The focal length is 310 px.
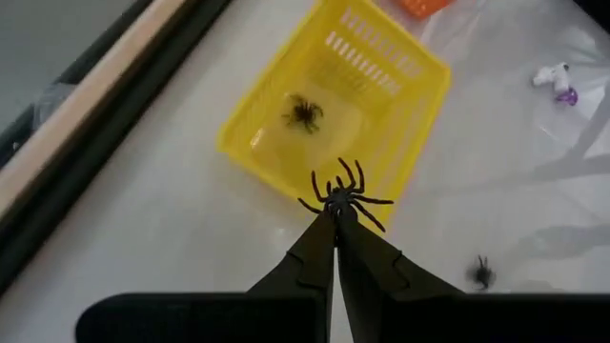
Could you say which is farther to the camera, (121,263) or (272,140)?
(272,140)

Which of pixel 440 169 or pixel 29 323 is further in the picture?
pixel 440 169

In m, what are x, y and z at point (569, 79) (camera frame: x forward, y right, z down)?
(0.363, 0.311, -0.113)

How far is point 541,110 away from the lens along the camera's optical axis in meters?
0.351

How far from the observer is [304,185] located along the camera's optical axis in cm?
23.4

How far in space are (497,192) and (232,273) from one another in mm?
262

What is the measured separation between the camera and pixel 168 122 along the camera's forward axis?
8.44 inches

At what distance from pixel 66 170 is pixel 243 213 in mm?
110

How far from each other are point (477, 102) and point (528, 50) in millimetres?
123

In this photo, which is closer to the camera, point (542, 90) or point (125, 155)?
point (125, 155)

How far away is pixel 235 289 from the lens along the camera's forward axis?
8.23 inches

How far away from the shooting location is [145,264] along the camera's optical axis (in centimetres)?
19.4

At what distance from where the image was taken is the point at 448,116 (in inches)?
11.88

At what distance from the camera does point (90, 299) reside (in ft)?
0.595

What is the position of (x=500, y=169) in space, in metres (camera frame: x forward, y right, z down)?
(0.312, 0.196, -0.005)

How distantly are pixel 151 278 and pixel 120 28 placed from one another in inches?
6.83

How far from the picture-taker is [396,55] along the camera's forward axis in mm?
242
